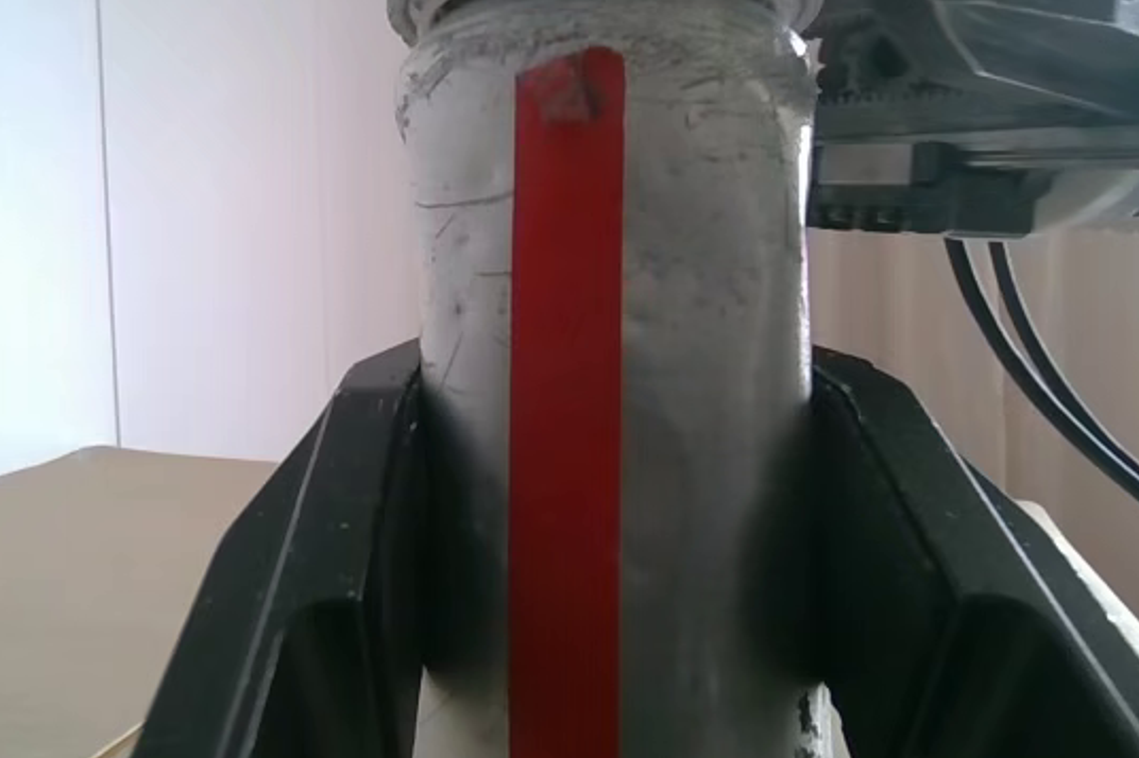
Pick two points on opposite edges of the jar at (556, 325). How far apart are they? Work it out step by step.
True size ≈ 3.4 cm
Edges: (420, 327), (805, 323)
Size in the image = √((805 - 420)² + (327 - 323)²) = 385 px
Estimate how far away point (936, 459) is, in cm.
6.5
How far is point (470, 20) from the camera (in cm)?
7.3
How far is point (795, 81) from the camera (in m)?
0.073
